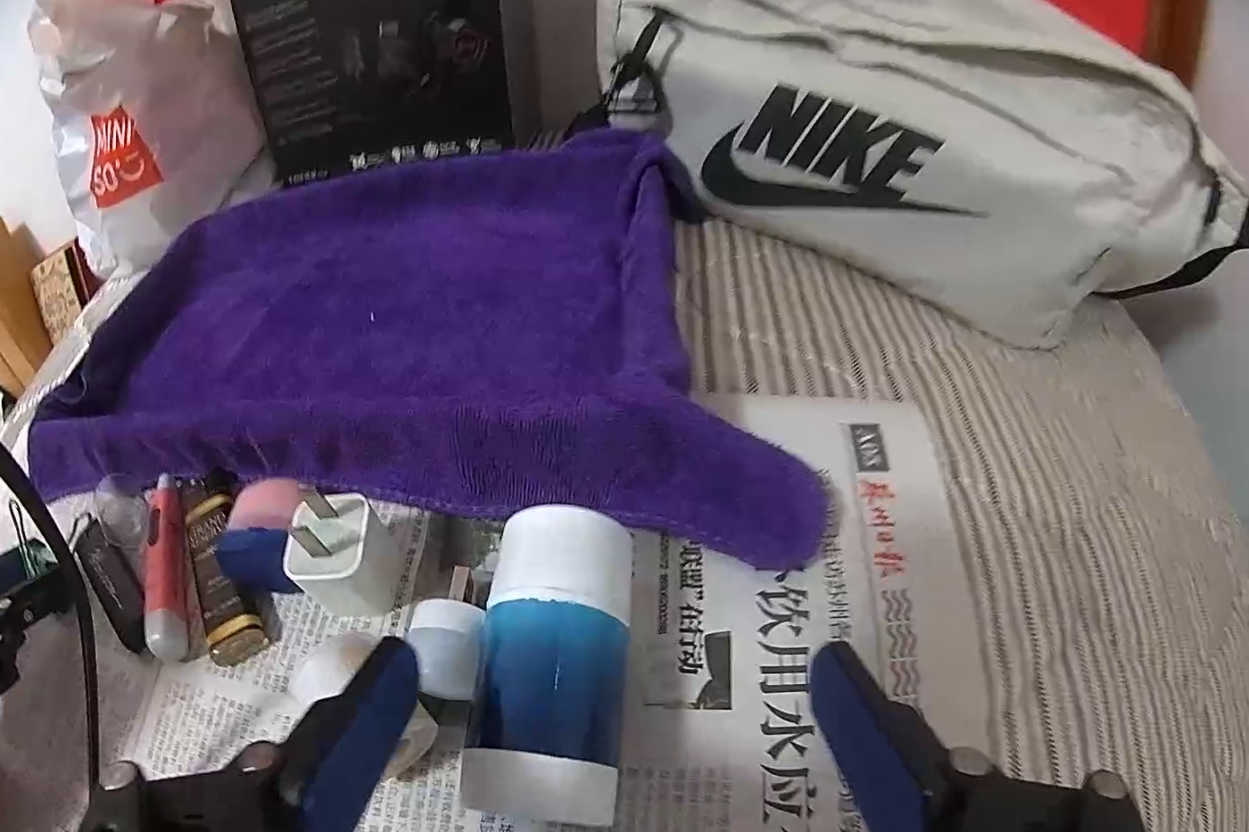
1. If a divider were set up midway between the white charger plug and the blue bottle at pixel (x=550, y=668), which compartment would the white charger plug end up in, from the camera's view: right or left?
left
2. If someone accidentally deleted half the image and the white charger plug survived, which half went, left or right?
right
